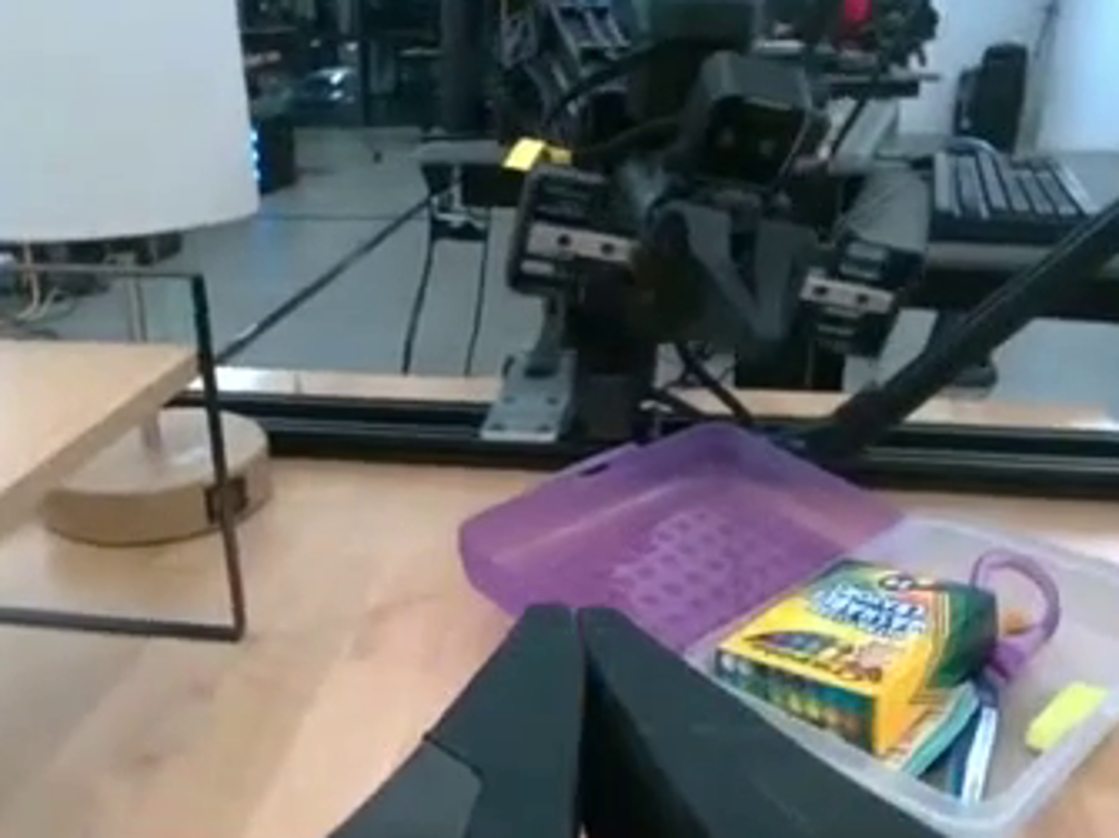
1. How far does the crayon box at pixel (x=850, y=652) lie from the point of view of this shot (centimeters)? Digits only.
42.4
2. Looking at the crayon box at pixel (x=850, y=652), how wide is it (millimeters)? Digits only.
82
